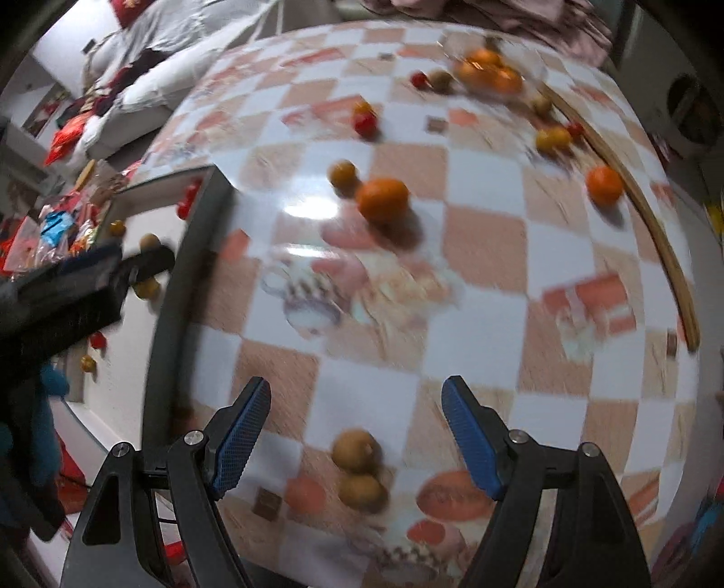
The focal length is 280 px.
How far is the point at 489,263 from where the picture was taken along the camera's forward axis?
17.6cm

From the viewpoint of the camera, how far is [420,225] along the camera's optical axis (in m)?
0.192

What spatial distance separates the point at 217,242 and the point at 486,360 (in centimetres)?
23.6

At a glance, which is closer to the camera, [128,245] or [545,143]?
[545,143]

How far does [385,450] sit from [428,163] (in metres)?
0.220

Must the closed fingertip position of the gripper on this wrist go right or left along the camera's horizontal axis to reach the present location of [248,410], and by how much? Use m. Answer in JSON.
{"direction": "left", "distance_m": 0.040}

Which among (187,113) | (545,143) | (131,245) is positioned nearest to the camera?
(545,143)

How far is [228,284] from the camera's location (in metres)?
0.211

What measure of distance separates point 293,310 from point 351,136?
170 mm

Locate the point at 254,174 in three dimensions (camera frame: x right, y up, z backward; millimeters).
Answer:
(-98, 130, -236)

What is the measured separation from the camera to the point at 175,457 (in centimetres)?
6.1

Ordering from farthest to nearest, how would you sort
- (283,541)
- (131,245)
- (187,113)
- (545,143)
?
(187,113) → (131,245) → (545,143) → (283,541)

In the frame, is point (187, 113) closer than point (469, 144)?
No

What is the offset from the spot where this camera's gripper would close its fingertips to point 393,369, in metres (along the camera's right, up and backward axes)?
(0.023, -0.002, -0.044)

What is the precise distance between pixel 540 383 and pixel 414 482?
0.106 meters

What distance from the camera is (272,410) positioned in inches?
7.13

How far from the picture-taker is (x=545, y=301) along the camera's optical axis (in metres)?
0.162

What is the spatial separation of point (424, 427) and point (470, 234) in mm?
135

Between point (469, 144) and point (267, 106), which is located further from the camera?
point (267, 106)

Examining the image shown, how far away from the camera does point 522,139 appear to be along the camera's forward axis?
0.637 feet

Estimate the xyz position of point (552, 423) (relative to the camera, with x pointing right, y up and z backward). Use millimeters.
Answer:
(135, -78, -143)

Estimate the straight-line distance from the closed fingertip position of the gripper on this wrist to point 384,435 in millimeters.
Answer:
59

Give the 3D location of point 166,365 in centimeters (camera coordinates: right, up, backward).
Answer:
(-15.3, -4.6, -18.6)

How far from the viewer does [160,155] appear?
0.965 ft

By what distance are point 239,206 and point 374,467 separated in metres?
0.242

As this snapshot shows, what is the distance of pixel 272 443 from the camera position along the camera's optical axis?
17.5cm

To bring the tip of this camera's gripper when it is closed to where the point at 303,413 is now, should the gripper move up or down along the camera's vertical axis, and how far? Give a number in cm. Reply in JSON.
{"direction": "down", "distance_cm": 3.4}
